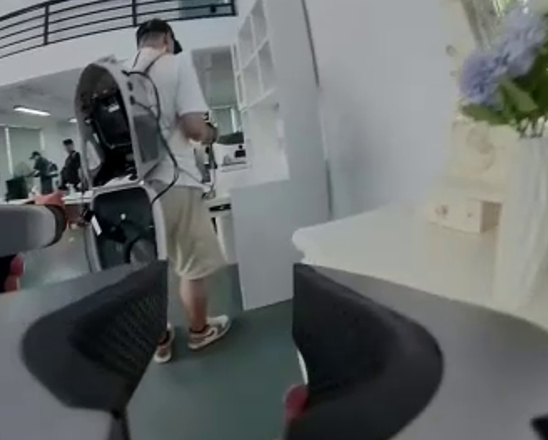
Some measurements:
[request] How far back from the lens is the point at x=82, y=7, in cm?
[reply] Maybe 237.8 cm.
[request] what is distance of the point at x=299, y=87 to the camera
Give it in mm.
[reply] Approximately 1307 mm.
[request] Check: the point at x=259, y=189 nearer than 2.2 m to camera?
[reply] Yes.
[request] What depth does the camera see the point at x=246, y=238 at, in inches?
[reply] Close to 59.8 in.
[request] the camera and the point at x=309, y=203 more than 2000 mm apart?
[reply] No.
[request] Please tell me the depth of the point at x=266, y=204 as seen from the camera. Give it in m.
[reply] Roughly 1.474 m from the viewpoint.
